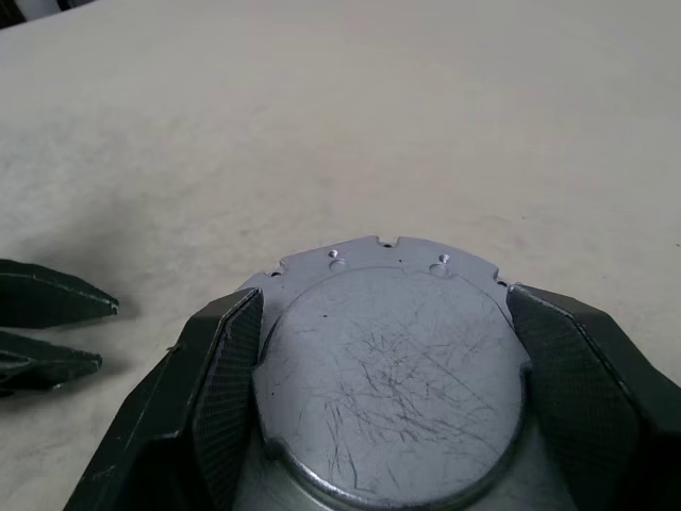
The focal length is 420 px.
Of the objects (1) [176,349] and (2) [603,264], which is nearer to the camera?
(1) [176,349]

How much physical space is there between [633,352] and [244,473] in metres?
0.069

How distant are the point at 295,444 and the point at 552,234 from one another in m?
0.136

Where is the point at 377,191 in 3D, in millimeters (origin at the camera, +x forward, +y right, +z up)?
(199, 20, 30)

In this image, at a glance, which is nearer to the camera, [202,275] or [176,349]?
[176,349]

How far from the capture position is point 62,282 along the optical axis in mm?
150

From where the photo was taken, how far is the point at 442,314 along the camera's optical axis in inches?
3.83

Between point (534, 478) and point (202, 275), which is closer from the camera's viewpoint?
point (534, 478)

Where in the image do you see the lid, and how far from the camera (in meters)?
(392, 372), 0.087 meters

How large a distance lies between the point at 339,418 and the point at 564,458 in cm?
4.0

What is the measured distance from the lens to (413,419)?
79 millimetres

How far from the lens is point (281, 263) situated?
0.380 ft

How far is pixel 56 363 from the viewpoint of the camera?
128 mm

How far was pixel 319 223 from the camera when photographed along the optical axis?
18.8 cm

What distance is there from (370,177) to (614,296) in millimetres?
114

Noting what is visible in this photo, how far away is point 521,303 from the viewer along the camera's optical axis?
0.305 feet

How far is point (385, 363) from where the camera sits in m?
0.089

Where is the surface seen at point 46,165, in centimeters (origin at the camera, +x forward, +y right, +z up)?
(25.9, -17.9, 5.6)
